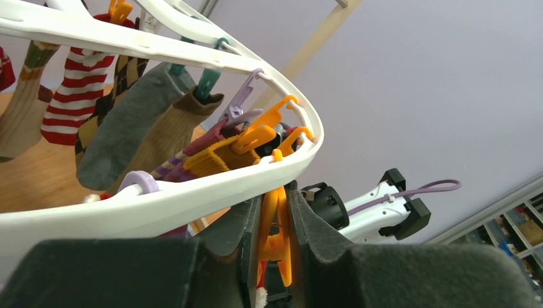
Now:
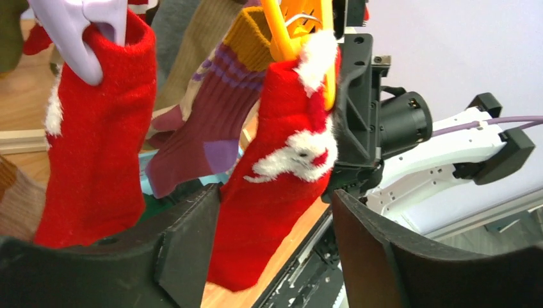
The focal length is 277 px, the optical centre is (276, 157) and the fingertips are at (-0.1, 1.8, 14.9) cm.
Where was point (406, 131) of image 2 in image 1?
[329, 221]
